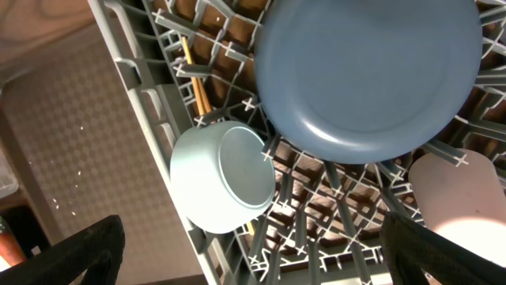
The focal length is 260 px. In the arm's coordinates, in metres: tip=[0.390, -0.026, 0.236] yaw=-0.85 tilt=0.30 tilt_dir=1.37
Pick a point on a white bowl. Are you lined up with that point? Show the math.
White bowl: pixel (222, 174)
Where the gripper would land: (286, 133)
Error right in the image ≈ -0.048 m
Error up in the image ≈ -0.019 m
Image right, in the arm's axes = (cos(yaw), sin(yaw)) = (cos(-0.85), sin(-0.85)) = (0.660, -0.751)
Image up, in the arm's axes = (-sin(yaw), cos(yaw)) = (0.751, 0.660)
Move = error right × image right + error up × image up = -0.048 × (0.660, -0.751) + (-0.019) × (0.751, 0.660) = (-0.046, 0.024) m
New position = tip + move = (0.390, -0.026) + (-0.046, 0.024) = (0.344, -0.002) m
Length of the move = √((-0.046)² + 0.024²) = 0.052 m
Lined up (within 0.02 m)? 0.052 ≥ 0.02, so no
